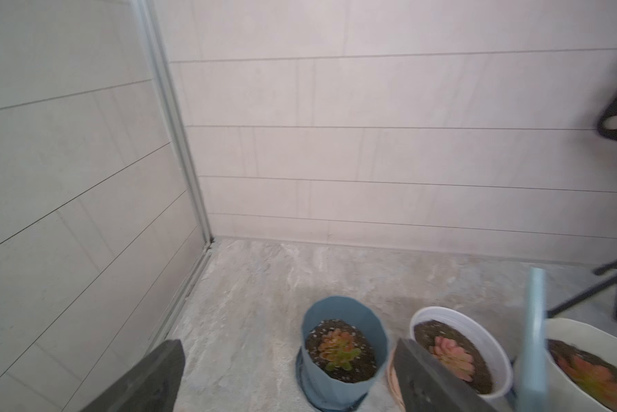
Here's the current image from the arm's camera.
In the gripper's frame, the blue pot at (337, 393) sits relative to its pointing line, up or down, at 28 cm down.
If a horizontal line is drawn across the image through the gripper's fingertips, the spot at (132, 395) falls below it.
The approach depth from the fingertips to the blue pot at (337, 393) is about 12 cm.
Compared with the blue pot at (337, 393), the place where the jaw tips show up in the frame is higher.
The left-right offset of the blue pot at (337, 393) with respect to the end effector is 7 cm to the right.
